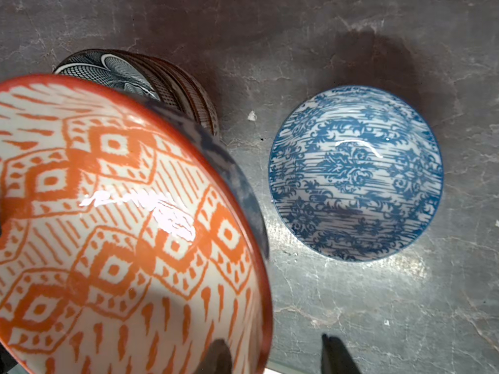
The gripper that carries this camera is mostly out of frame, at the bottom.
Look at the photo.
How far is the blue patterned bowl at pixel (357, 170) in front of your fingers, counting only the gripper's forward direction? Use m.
around 0.186 meters
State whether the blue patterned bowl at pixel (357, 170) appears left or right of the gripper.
right
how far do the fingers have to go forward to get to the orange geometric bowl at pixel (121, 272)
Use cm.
around 5.2 centimeters
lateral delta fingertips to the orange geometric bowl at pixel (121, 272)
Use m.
left: 0.069 meters
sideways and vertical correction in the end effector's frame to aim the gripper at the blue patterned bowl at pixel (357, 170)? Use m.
right: 0.070 meters; down: 0.036 meters
